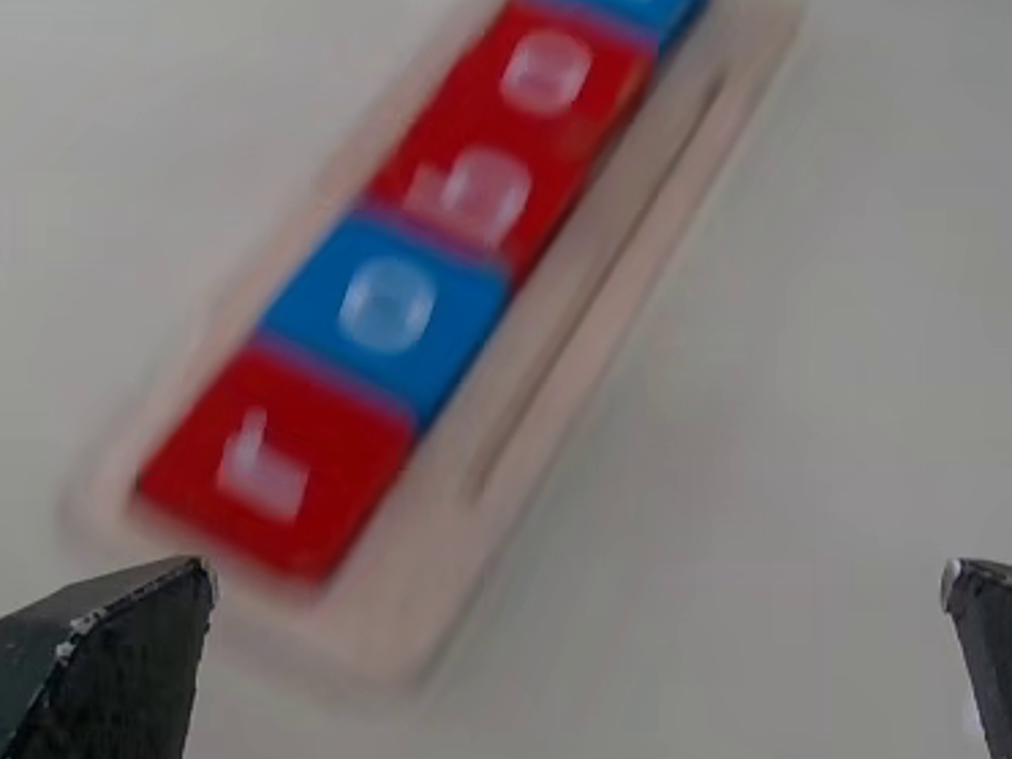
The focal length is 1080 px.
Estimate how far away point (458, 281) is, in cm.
17.5
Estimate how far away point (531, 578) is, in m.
0.16
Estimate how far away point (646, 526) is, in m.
0.17
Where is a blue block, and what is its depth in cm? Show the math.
Position in the image: (395, 311)
Opposite edges: (314, 257), (473, 356)
Size in pixels = sqrt((473 - 314)**2 + (356 - 257)**2) = 187 px
Actual size ~ 3.1 cm
Depth = focal length * actual size / size in pixels = 1080 * 3.1 / 187 = 17.9 cm
